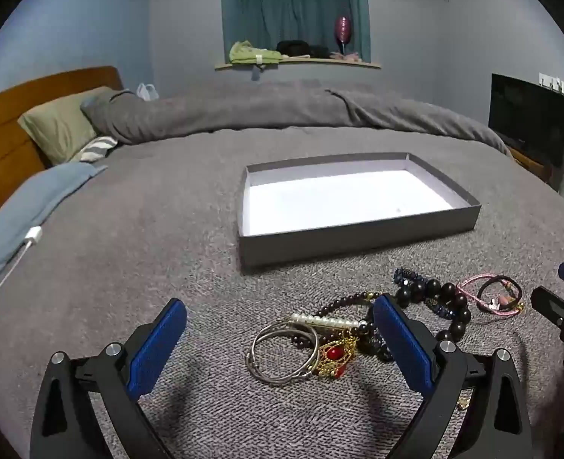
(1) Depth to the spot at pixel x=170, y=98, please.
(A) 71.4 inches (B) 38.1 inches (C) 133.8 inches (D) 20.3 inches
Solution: (B)
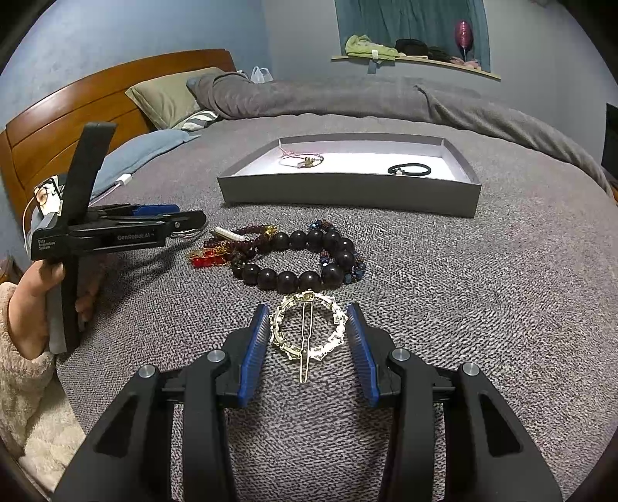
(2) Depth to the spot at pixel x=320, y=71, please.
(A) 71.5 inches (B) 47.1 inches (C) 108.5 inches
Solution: (A)
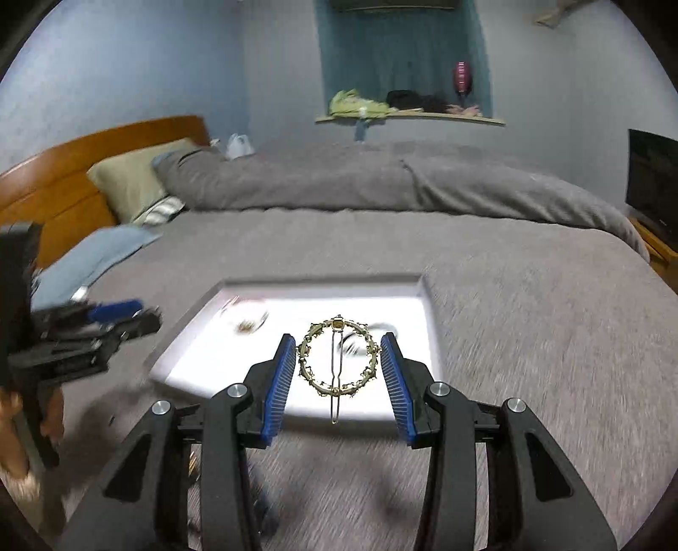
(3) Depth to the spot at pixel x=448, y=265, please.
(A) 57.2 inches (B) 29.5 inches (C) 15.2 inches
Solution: (C)
